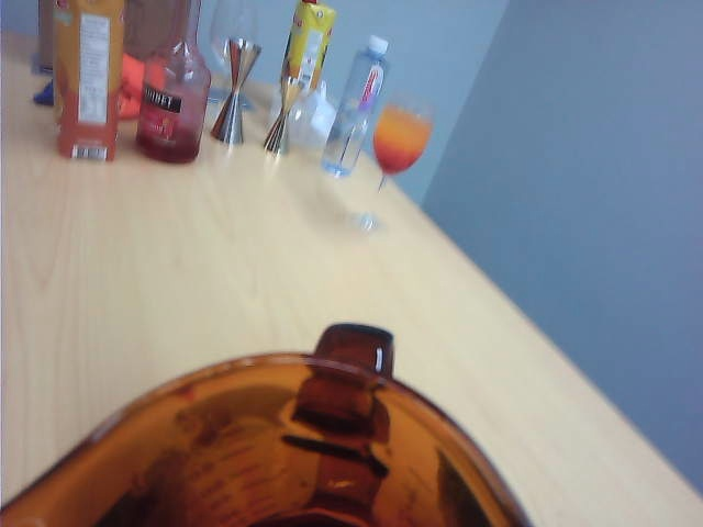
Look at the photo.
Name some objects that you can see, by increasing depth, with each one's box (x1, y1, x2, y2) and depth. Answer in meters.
yellow juice carton: [54, 0, 124, 160]; 0.580 m
clear glass container: [136, 0, 211, 162]; 0.687 m
wine glass with orange drink: [358, 94, 433, 231]; 0.692 m
orange cloth: [119, 54, 145, 120]; 0.773 m
empty wine glass: [209, 0, 257, 109]; 0.857 m
metal jigger: [211, 38, 261, 145]; 0.873 m
clear plastic water bottle: [322, 35, 388, 177]; 0.906 m
metal jigger: [264, 77, 302, 155]; 0.911 m
yellow juice carton: [282, 0, 336, 92]; 1.006 m

